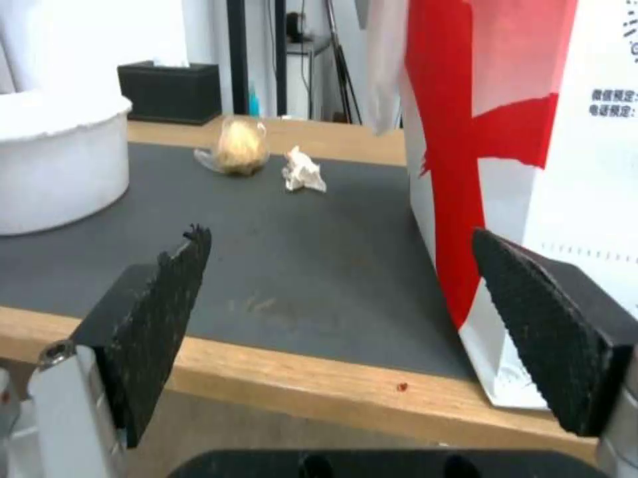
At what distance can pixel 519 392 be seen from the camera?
23.0 cm

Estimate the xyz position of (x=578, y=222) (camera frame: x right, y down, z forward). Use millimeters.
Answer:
(152, -6, 190)

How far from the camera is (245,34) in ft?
3.154

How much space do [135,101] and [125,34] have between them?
19.1cm

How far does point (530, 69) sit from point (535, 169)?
4.1 centimetres

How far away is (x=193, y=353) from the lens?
0.266m

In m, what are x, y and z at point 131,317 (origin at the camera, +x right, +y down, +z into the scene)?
(-0.047, 0.015, 0.079)

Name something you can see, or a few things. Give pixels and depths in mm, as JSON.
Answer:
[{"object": "tote", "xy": [531, 165], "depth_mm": 182}, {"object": "tan knotted bag", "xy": [236, 152], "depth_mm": 526}, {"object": "white bowl", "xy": [60, 159], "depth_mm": 368}, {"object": "tissue", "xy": [304, 172], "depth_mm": 503}]

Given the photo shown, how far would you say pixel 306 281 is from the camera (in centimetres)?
33.9

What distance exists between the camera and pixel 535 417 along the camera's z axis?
0.230 meters

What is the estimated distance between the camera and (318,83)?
7.348ft

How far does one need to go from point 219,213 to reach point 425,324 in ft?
0.955

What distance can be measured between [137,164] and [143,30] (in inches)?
17.02

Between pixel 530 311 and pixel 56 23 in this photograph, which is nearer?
pixel 530 311

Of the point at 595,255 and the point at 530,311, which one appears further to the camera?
the point at 595,255

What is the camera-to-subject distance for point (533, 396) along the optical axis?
0.754 feet

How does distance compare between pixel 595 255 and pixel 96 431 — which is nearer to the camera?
pixel 96 431

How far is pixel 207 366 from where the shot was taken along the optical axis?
0.842 ft
